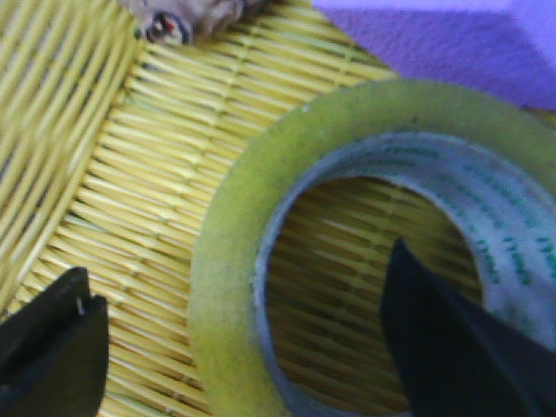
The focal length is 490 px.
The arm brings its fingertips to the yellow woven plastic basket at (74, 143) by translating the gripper six centimetres to the left, two centimetres up and seven centimetres forward.
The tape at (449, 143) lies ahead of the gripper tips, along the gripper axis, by two centimetres.
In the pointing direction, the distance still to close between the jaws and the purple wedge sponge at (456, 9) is two centimetres.
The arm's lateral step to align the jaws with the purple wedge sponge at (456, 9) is five centimetres to the right.
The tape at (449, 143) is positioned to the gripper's right.
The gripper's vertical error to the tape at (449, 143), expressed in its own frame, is three centimetres up.
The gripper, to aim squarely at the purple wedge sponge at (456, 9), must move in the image up.
